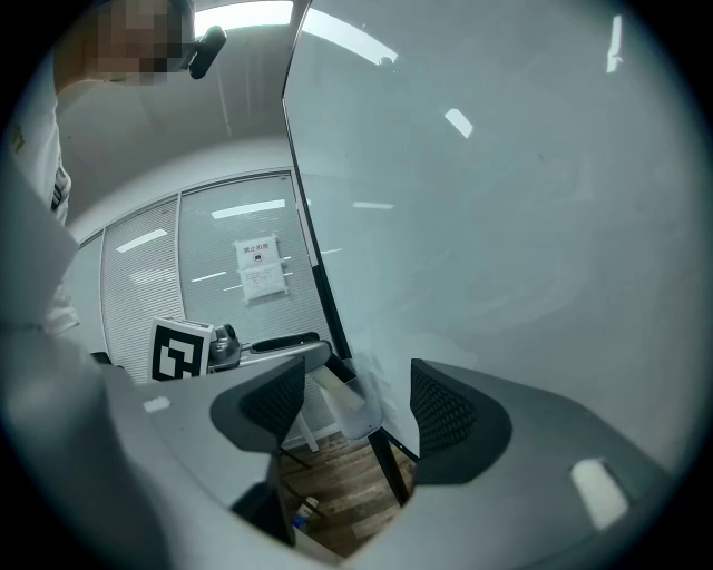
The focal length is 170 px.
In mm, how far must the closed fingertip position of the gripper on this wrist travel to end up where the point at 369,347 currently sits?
110

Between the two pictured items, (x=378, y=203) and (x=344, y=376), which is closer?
(x=378, y=203)

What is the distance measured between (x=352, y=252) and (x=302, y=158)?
0.231m

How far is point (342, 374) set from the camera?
0.201m

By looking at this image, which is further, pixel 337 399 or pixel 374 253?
pixel 337 399

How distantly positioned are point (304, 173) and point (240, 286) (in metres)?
1.132

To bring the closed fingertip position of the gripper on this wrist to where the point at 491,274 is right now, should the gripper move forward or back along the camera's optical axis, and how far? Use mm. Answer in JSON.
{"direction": "back", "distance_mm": 37}

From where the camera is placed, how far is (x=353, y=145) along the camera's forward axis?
0.434 ft

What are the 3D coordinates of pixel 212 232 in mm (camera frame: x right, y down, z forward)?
(-1134, -396, 1052)

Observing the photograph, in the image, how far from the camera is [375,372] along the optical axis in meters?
0.208

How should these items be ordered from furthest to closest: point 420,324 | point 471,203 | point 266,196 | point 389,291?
point 266,196
point 389,291
point 420,324
point 471,203

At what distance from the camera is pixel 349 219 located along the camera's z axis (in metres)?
0.175

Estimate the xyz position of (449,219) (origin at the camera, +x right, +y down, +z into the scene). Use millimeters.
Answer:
(50, -34, 82)

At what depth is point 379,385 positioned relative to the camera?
20.9cm

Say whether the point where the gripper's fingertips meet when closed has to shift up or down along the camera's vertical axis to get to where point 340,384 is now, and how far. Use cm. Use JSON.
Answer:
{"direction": "down", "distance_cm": 7.3}

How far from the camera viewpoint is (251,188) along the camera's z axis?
47.49 inches

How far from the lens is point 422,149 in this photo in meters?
0.080

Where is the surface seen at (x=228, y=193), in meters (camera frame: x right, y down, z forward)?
(-1.090, -0.763, 1.131)

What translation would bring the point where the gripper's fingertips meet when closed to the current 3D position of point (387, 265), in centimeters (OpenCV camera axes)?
(3.2, -6.7, 3.4)

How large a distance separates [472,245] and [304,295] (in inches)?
49.58

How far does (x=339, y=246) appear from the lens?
0.213m

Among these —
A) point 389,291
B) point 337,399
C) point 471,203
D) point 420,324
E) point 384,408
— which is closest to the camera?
point 471,203

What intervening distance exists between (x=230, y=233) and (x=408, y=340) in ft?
4.845

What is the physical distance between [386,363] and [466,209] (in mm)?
170

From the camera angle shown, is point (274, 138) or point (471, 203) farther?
point (274, 138)

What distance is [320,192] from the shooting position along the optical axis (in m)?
0.225

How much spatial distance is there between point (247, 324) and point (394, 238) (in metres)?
1.286
